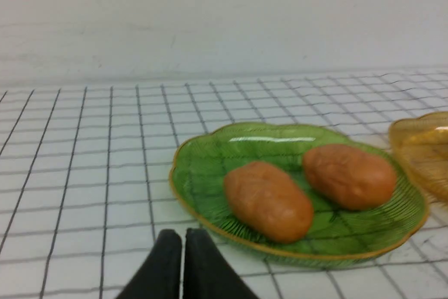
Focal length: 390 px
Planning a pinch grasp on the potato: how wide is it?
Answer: 6.2 cm
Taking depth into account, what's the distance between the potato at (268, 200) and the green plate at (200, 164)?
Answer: 13.8 cm
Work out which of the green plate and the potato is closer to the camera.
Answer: the potato
